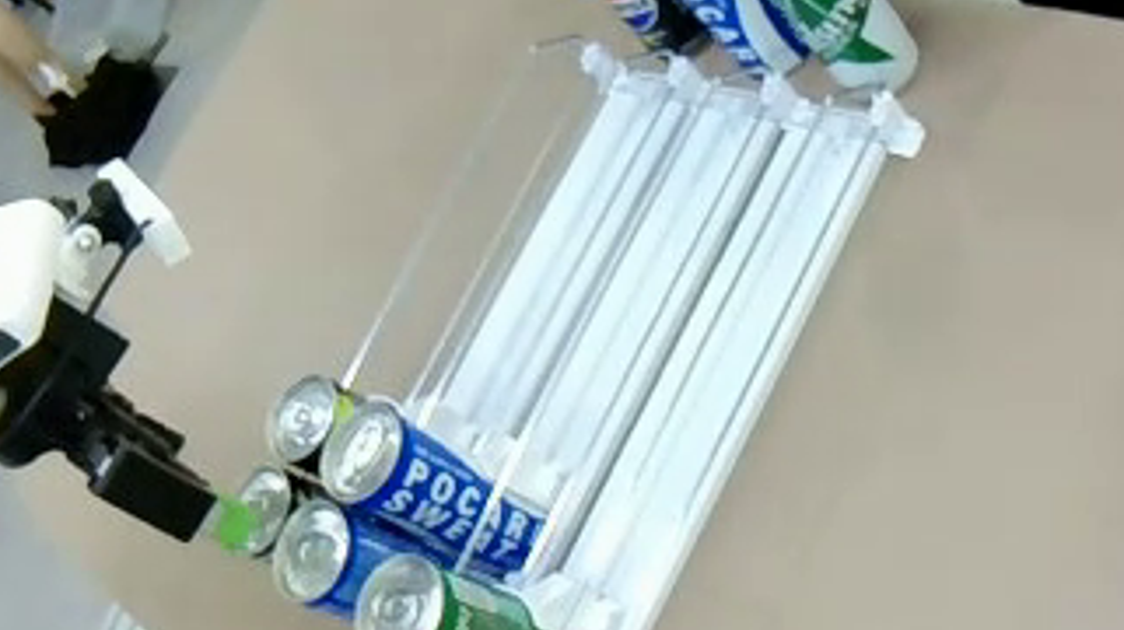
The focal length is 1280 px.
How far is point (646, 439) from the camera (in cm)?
69.8
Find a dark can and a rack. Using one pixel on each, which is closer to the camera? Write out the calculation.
Dark can: at (383, 467), depth: about 60.2 cm
Rack: at (618, 337), depth: about 73.7 cm
Comparison: 60.2 < 73.7
Closer to the camera: dark can
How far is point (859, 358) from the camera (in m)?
0.656
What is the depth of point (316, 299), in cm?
90.8
